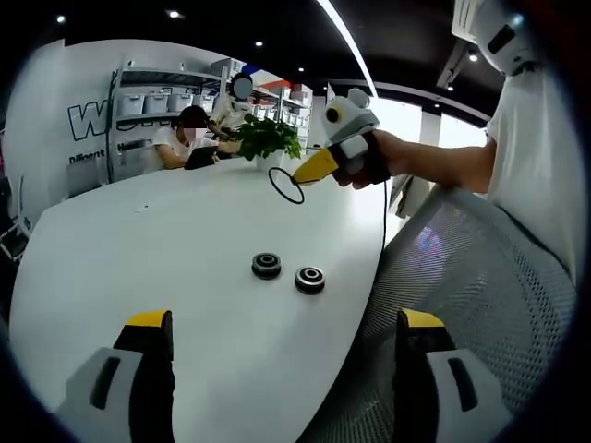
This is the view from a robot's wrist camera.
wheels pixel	<267, 265>
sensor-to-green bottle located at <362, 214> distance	No green bottle in view.
